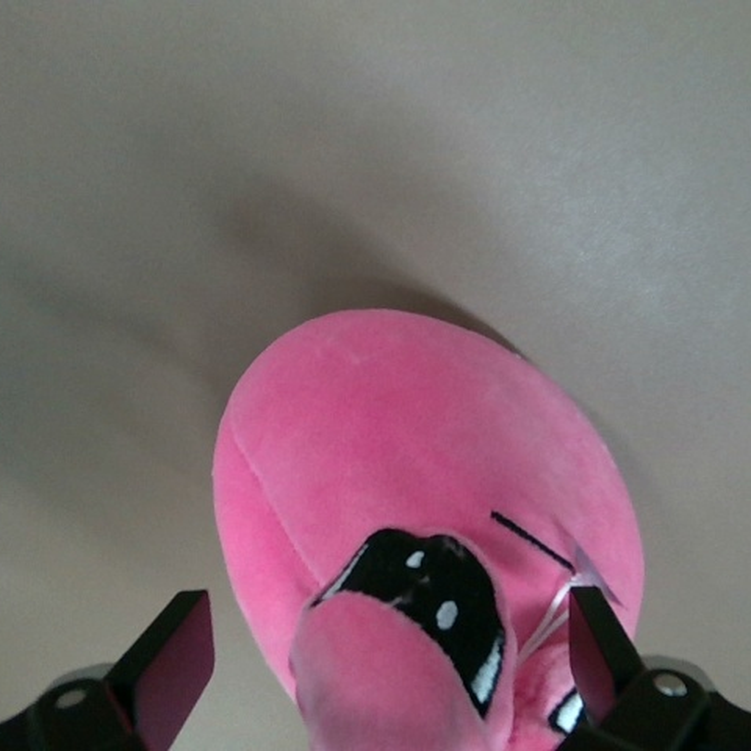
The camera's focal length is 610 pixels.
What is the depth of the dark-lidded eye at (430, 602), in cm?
13.8
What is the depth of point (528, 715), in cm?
14.3
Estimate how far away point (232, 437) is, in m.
0.201
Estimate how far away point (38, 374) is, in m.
0.299
